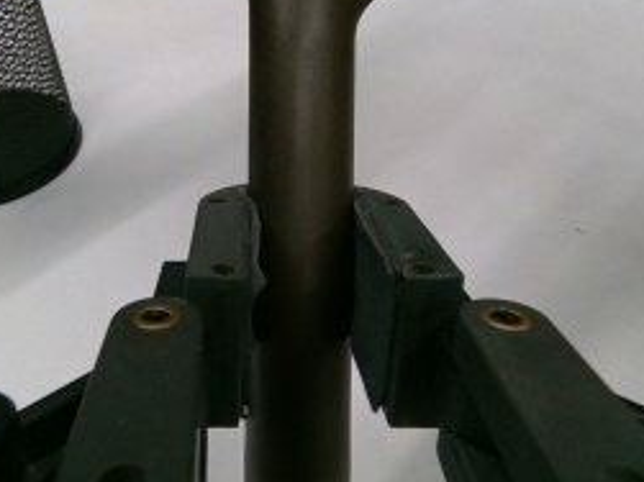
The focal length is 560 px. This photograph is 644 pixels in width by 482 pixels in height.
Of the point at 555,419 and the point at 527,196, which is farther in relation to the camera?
the point at 527,196

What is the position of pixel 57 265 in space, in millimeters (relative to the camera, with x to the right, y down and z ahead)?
(-101, 9, 203)

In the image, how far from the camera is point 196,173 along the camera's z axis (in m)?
0.243

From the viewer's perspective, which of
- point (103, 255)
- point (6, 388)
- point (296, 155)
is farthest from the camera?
point (103, 255)

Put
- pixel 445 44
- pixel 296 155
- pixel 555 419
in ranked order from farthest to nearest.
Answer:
1. pixel 445 44
2. pixel 296 155
3. pixel 555 419

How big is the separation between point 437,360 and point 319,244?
2.4 cm

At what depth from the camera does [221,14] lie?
34.7 cm

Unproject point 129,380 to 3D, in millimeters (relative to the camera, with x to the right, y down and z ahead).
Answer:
(-21, 15, 59)

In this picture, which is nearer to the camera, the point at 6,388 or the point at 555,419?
the point at 555,419

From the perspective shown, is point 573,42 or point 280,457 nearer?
point 280,457

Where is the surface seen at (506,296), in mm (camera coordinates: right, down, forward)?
(65, 20, 208)

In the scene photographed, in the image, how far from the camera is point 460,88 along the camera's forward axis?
0.986 ft

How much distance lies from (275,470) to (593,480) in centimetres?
5.0

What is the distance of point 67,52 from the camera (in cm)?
30.7

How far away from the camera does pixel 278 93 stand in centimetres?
8.3

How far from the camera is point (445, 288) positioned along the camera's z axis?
78 mm

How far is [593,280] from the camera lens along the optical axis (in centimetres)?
21.6

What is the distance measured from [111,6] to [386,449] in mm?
322

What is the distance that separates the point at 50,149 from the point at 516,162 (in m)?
0.206

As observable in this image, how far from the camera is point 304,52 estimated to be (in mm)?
84

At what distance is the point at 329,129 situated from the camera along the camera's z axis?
8.5 cm

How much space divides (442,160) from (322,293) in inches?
7.20
